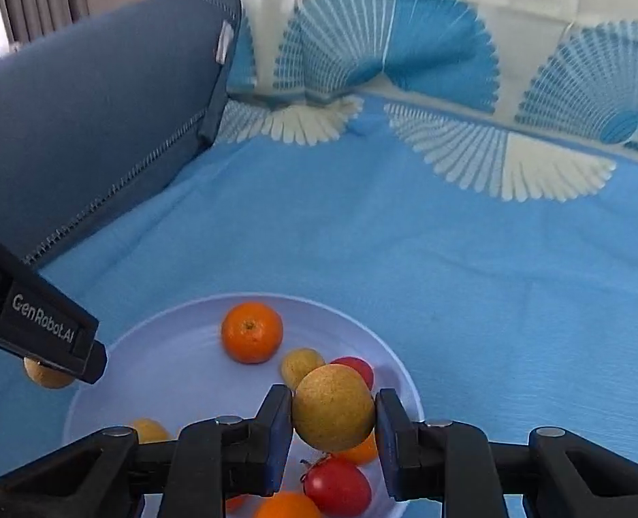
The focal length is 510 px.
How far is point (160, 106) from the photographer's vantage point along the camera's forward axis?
0.475 meters

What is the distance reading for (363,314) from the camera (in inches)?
13.30

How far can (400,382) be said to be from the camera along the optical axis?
0.270 m

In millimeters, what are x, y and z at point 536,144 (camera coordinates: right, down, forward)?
(219, -117, 474)

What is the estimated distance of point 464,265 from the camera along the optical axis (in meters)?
0.372

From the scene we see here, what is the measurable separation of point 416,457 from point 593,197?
1.392ft

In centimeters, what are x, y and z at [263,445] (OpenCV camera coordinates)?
(-1.1, 3.7, 9.7)

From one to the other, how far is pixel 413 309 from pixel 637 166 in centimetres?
31.6

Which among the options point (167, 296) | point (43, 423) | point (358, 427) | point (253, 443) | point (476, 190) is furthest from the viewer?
point (476, 190)

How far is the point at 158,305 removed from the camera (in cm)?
34.4

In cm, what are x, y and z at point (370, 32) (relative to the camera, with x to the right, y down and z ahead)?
(5.3, -24.5, 51.1)

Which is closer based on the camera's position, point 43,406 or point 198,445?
point 198,445

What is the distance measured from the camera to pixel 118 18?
0.484 meters

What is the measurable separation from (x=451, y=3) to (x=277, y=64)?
0.207 metres

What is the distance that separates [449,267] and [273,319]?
14.5 cm

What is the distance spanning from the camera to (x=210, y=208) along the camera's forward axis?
43.4 centimetres

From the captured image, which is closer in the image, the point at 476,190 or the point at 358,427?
the point at 358,427

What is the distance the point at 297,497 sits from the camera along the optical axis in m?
0.213

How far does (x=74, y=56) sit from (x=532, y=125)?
467mm

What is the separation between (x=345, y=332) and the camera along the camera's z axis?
0.301 meters

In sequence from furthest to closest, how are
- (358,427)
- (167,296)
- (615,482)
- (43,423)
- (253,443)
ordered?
(167,296) → (43,423) → (358,427) → (253,443) → (615,482)

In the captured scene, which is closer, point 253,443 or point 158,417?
point 253,443

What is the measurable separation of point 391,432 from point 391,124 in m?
0.464
